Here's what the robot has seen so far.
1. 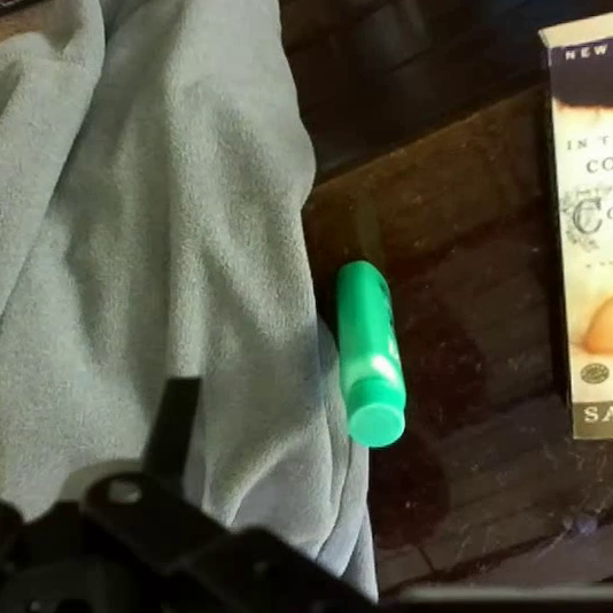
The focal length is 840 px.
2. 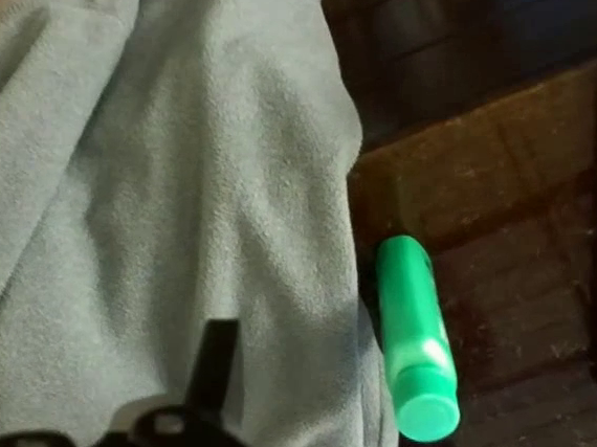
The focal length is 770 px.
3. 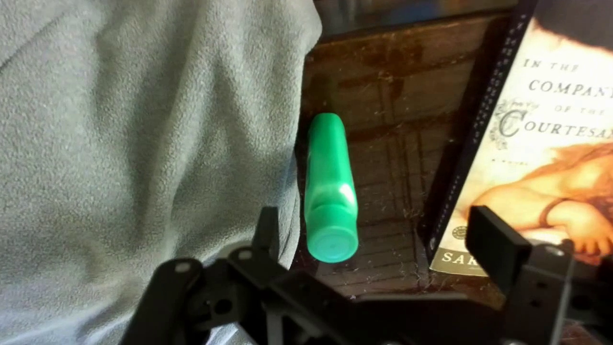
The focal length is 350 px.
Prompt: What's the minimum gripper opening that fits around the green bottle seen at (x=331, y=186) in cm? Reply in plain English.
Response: My estimate is 2.4 cm.

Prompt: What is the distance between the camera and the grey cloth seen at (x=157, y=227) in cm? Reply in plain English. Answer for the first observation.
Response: The grey cloth seen at (x=157, y=227) sits about 37.7 cm away.

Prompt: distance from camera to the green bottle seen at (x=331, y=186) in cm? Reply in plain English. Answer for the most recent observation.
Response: I'd estimate 15.9 cm.

